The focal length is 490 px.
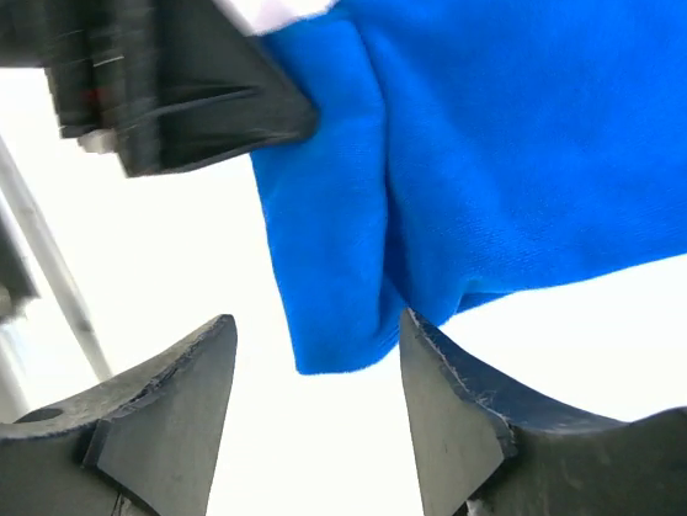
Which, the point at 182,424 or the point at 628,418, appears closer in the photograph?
the point at 182,424

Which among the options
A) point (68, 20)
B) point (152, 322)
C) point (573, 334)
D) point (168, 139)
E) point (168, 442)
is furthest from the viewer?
point (152, 322)

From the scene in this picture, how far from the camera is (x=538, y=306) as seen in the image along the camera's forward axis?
200mm

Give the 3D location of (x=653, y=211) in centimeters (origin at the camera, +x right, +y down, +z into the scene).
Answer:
(10.7, -1.6, 17.0)

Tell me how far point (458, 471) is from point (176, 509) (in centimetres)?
5.4

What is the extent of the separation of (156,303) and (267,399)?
0.10 meters

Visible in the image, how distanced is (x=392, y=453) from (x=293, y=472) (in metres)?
0.07

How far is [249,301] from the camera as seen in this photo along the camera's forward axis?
0.894ft

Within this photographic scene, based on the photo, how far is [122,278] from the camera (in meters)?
0.32

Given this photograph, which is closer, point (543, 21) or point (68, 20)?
point (68, 20)

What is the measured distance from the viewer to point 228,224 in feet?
0.89

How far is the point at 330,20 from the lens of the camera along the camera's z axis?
200mm

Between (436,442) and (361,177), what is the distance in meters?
0.12

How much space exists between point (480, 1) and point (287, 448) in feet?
0.79

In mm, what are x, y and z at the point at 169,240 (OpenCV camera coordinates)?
(-107, -11, 295)

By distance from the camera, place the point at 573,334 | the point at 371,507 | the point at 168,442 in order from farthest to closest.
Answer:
the point at 371,507, the point at 573,334, the point at 168,442

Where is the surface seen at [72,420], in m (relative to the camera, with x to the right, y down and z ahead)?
(-0.039, 0.023, 0.069)

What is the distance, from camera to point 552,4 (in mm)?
166

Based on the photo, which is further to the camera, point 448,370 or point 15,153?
point 15,153

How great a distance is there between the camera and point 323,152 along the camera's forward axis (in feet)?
0.66

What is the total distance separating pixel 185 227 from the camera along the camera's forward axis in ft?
0.94

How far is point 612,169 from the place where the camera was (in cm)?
17.2

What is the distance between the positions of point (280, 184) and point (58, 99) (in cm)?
8.8
